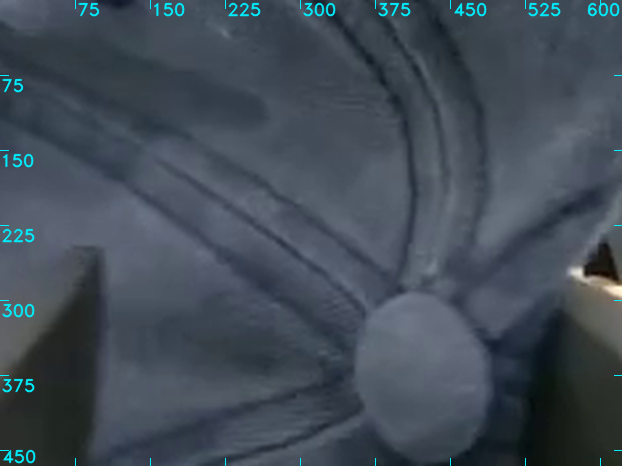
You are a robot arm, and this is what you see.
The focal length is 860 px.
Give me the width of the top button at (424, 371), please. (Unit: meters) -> 0.017 meters
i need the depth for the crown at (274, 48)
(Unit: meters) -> 0.098 meters
